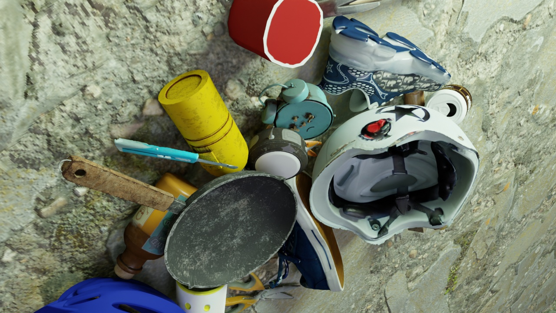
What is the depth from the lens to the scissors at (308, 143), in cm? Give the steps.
Edges: (266, 127), (320, 145)
True size parallel to the image plane ≈ 9.5 cm
Apparent size = √((320 − 266)² + (145 − 127)²) = 57 px
Focal length ≈ 400 px
Depth = focal length × true size ÷ apparent size = 400 × 9.5 ÷ 57 = 66.7 cm
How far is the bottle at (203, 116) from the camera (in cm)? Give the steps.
Edges: (177, 76), (234, 172)
True size parallel to the image plane ≈ 15.2 cm
Apparent size = √((234 − 177)² + (172 − 76)²) = 112 px
Depth = focal length × true size ÷ apparent size = 400 × 15.2 ÷ 112 = 54.3 cm
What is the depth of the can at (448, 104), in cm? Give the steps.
Edges: (430, 95), (466, 115)
True size parallel to the image plane ≈ 7.7 cm
Apparent size = √((466 − 430)² + (115 − 95)²) = 41 px
Depth = focal length × true size ÷ apparent size = 400 × 7.7 ÷ 41 = 75.1 cm
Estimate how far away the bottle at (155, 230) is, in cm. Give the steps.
Edges: (176, 176), (123, 278)
True size parallel to the image plane ≈ 16.2 cm
Apparent size = √((176 − 123)² + (278 − 176)²) = 115 px
Depth = focal length × true size ÷ apparent size = 400 × 16.2 ÷ 115 = 56.3 cm
